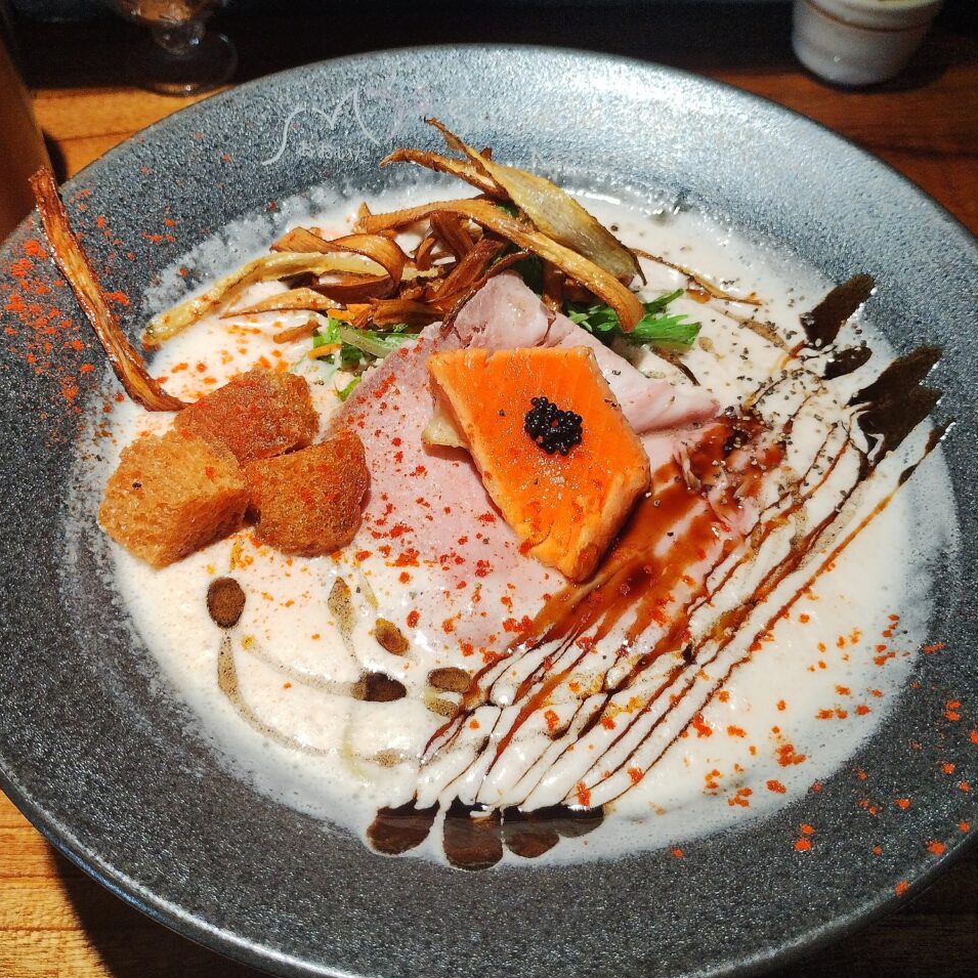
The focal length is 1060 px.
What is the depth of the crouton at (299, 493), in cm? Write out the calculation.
Endpoints: (243, 472), (369, 473)
True span ≈ 2.7 cm
Span in the image = √((369 − 243)² + (473 − 472)²) = 126 px
Depth = focal length × true span ÷ span in the image = 1060 × 2.7 ÷ 126 = 22.7 cm
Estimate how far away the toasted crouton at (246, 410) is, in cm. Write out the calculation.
Endpoints: (175, 425), (307, 383)
True span ≈ 3.1 cm
Span in the image = √((307 − 175)² + (425 − 383)²) = 139 px
Depth = focal length × true span ÷ span in the image = 1060 × 3.1 ÷ 139 = 23.6 cm
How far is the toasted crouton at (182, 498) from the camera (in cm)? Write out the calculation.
Endpoints: (100, 503), (249, 503)
True span ≈ 3.2 cm
Span in the image = 249 − 100 = 149 px
Depth = focal length × true span ÷ span in the image = 1060 × 3.2 ÷ 149 = 22.8 cm
